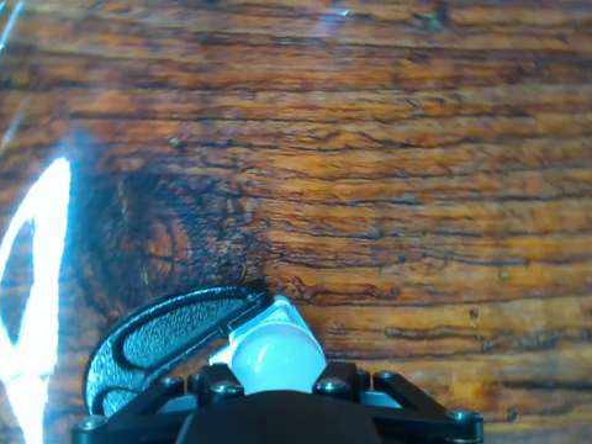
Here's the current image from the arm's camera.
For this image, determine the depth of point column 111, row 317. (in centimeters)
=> about 36.3 cm
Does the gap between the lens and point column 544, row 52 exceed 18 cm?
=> yes
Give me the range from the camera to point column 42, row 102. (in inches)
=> about 13.9 in
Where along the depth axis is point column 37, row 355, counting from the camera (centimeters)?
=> about 36.0 cm
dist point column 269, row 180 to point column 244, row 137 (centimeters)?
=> about 3.3 cm
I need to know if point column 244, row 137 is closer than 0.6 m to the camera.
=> yes
